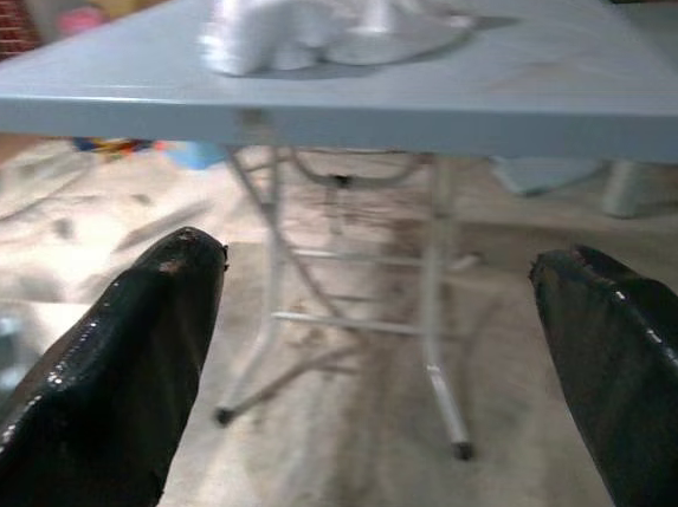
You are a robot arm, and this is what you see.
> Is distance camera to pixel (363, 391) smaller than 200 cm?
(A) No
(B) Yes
B
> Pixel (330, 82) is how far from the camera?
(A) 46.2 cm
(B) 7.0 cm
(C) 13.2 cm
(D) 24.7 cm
A
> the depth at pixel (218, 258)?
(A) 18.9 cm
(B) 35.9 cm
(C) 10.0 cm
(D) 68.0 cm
C
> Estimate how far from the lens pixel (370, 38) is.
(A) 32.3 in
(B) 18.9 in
B
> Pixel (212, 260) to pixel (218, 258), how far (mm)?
4 mm
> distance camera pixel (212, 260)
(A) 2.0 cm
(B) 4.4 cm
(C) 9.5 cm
C
